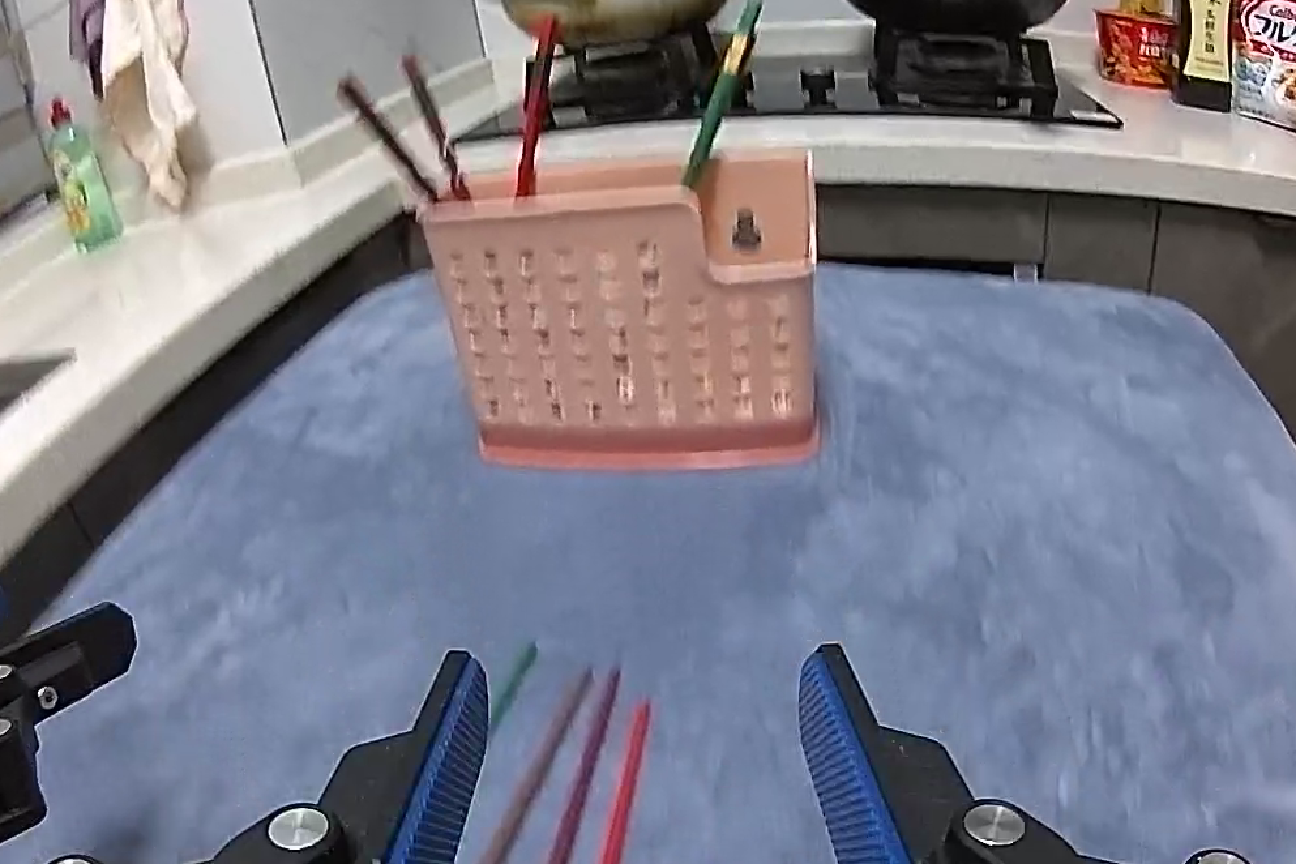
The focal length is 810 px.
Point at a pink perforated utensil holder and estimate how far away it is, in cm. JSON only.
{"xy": [625, 316], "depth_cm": 37.0}
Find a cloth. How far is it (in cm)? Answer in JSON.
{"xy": [148, 105], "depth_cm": 76.2}
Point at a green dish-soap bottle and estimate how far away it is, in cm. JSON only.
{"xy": [82, 187], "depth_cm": 85.5}
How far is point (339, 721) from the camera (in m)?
0.305
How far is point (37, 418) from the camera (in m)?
0.462
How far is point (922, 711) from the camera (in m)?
0.278
